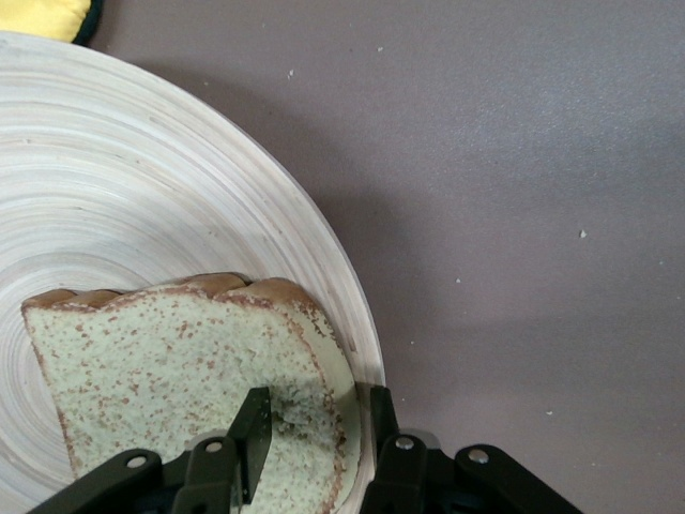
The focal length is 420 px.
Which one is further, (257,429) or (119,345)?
(119,345)

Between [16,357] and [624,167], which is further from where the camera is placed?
[16,357]

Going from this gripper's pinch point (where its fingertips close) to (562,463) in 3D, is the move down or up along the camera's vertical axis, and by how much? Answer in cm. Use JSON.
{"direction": "down", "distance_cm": 4.1}

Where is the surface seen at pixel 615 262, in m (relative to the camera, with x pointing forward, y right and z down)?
(0.184, 0.121, 0.002)

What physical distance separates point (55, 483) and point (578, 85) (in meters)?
0.33

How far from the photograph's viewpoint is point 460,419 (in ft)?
0.67

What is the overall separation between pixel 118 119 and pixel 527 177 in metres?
0.17

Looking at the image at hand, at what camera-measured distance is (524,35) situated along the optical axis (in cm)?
17.1

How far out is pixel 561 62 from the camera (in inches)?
6.76

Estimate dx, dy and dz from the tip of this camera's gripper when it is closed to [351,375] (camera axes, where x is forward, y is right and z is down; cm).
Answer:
(0.5, 1.3, -1.2)

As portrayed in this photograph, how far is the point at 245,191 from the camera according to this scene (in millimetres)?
162

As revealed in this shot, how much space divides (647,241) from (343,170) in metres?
0.14

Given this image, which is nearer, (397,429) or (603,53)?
(397,429)

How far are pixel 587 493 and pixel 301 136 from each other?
22.3 centimetres

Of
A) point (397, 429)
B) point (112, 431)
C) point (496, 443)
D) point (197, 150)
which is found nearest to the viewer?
point (397, 429)

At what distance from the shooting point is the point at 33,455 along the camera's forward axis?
223 mm

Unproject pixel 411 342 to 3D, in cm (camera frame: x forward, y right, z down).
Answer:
(19.9, 3.2, 4.0)

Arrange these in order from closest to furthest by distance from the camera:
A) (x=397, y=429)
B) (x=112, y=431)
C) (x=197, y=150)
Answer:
(x=397, y=429) < (x=197, y=150) < (x=112, y=431)

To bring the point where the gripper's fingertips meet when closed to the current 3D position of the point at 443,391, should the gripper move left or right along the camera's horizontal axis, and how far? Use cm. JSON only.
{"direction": "right", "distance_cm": 5.9}

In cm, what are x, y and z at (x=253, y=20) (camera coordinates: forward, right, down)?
(18.1, -4.0, -10.5)

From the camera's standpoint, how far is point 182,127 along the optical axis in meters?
0.16

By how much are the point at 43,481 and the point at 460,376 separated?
230 millimetres

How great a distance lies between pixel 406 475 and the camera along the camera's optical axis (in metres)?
0.10

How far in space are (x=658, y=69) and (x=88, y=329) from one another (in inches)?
10.27

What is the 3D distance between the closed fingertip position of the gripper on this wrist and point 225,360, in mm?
42

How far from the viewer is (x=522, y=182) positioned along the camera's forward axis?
0.18 m

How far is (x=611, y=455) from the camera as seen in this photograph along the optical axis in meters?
0.20
